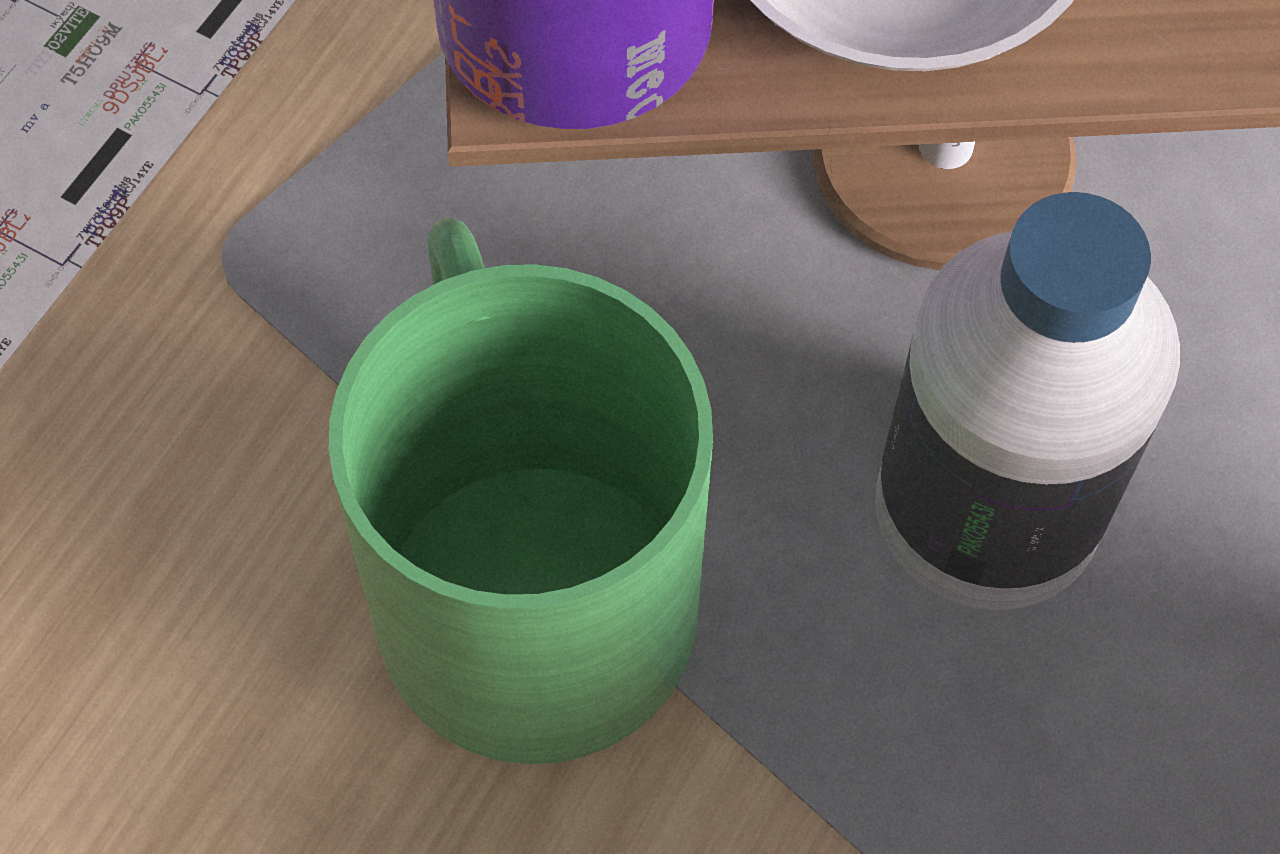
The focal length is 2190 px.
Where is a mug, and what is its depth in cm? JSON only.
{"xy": [525, 494], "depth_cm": 57.7}
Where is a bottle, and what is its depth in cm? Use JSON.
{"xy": [1026, 404], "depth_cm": 48.3}
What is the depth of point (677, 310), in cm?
60.8
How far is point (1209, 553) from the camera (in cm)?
57.6
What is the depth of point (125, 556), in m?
0.57
